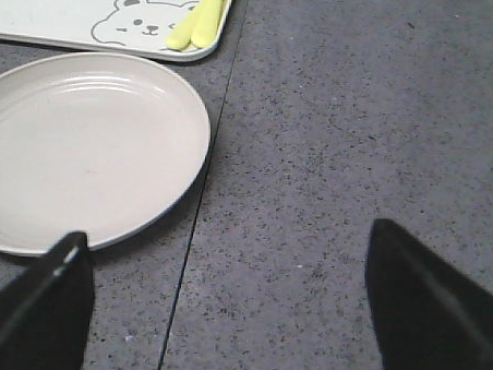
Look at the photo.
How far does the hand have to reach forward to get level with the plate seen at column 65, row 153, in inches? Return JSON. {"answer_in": 10.9}
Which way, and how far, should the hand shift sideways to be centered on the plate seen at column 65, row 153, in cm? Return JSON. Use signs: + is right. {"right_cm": -12.7}
